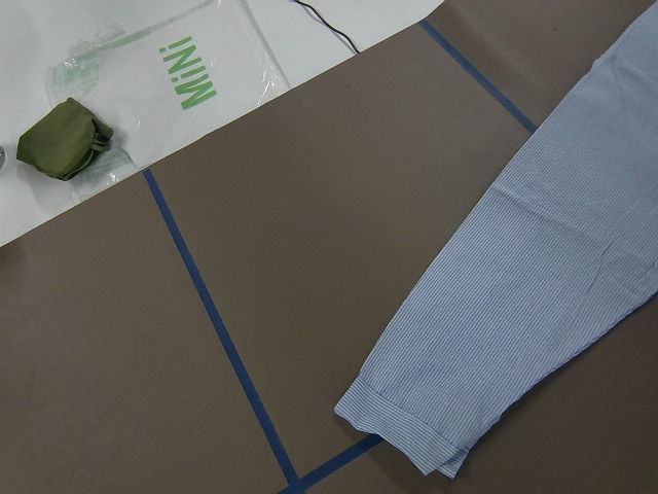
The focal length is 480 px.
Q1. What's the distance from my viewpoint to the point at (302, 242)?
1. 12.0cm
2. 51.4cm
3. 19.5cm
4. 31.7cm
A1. 2

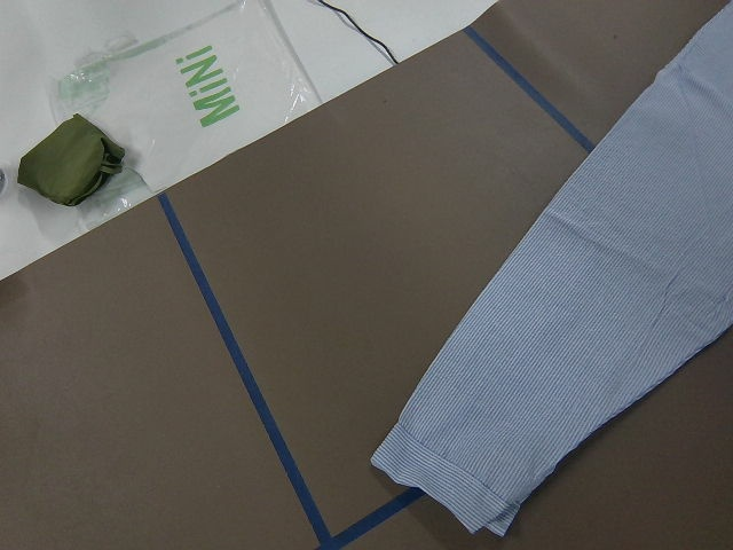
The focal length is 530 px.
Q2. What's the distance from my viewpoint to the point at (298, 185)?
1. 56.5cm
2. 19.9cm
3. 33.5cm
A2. 1

